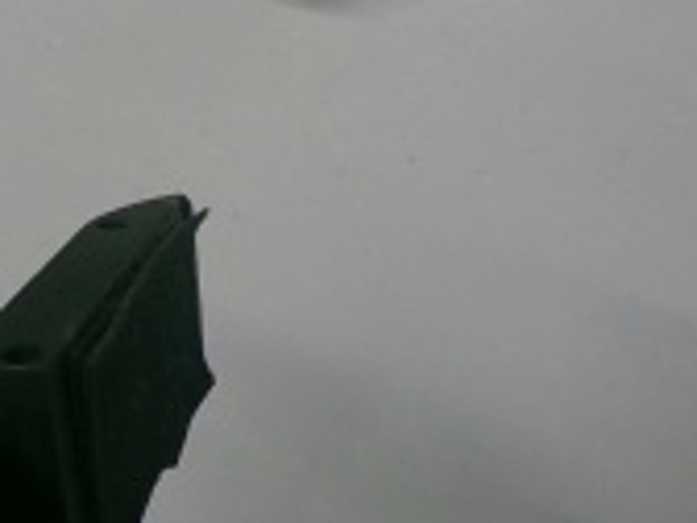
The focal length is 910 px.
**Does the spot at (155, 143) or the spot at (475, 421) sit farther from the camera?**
spot at (155, 143)

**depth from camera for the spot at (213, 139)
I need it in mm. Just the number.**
189

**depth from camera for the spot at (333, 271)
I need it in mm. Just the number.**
161

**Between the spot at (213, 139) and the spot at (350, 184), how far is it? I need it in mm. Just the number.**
34

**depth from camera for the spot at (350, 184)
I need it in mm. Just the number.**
174

